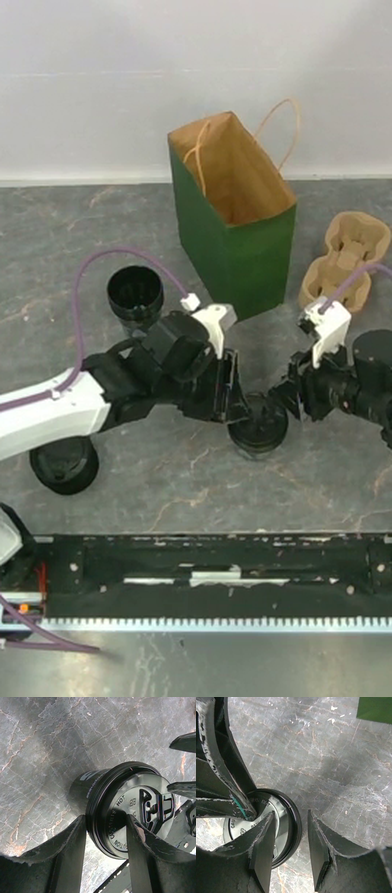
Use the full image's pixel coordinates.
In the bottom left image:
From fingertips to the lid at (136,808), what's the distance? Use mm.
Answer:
Approx. 28 mm.
